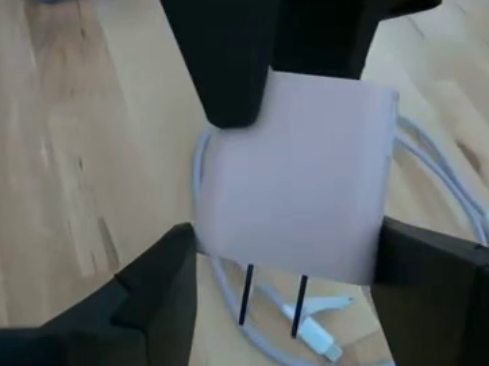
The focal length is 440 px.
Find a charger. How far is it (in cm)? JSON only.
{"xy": [297, 174], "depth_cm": 9.8}
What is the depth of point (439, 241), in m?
0.082
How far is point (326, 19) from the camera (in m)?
0.150
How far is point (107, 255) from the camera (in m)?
0.214
